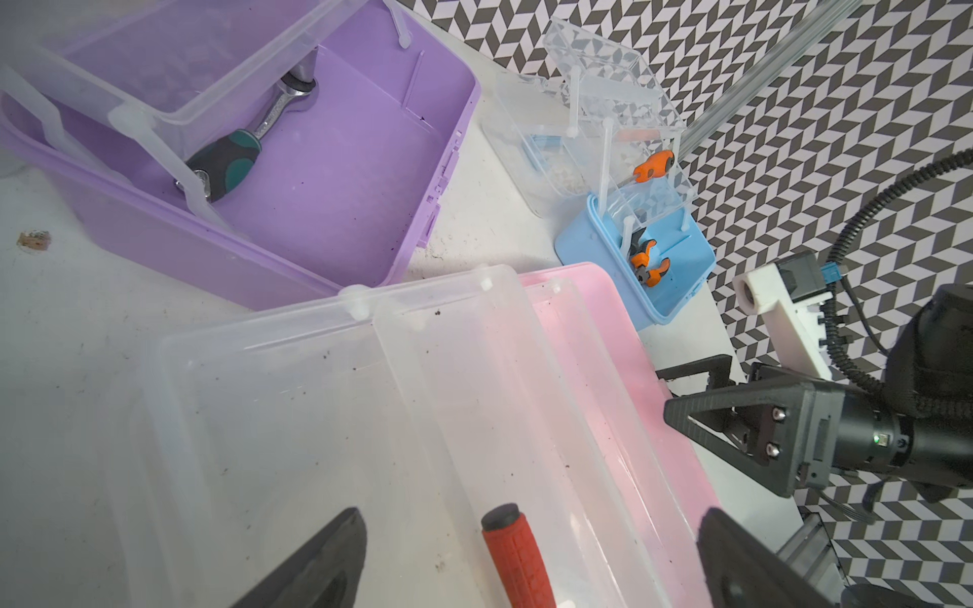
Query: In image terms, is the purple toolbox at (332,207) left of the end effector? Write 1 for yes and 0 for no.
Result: 1
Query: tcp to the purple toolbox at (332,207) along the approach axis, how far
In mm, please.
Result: 220 millimetres.
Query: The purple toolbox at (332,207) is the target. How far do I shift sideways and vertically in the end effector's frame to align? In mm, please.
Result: 140 millimetres to the left / 38 millimetres up.
